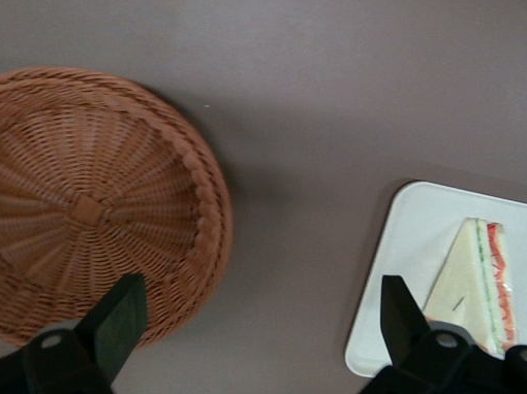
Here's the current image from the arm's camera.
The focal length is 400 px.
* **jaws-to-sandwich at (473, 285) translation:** right: 0.208 meters, down: 0.139 meters and forward: 0.254 meters
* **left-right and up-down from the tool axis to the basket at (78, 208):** left: 0.215 meters and down: 0.049 meters
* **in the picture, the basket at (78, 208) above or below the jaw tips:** above
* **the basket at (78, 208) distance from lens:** 0.416 meters
